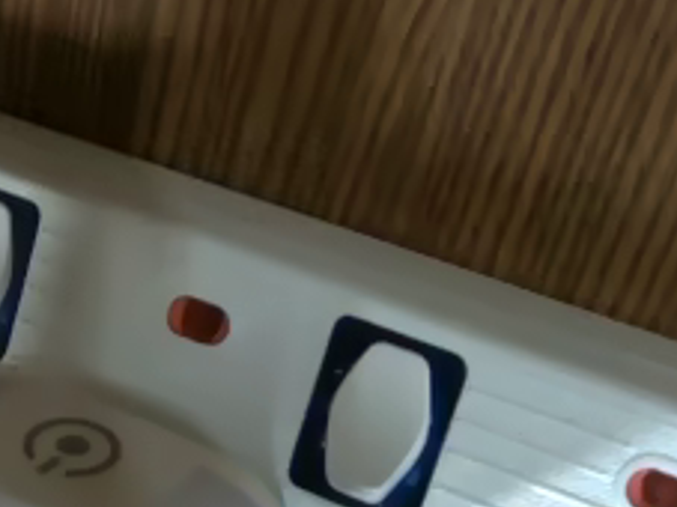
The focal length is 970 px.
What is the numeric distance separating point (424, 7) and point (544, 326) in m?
0.039

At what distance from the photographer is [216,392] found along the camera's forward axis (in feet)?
0.372

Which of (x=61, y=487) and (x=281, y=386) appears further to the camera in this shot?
(x=281, y=386)

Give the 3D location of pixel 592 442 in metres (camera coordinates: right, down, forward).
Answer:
(0.027, 0.020, 0.103)

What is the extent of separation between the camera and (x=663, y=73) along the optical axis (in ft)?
0.344

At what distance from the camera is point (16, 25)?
131 mm

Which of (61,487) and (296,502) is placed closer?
(61,487)

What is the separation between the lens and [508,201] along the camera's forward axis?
0.116 meters

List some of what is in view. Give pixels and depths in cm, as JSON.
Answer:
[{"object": "socket", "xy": [538, 419], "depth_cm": 10.4}]

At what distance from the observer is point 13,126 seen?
130mm

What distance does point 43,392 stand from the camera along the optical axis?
10.3 cm

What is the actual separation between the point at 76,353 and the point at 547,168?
0.060 meters

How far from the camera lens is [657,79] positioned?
10.6 centimetres

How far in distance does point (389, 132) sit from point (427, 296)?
0.83 inches

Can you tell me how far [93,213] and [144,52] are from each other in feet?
0.079

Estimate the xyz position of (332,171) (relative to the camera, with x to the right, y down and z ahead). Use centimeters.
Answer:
(-0.1, -1.0, 12.2)

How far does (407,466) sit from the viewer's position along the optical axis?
0.109 metres
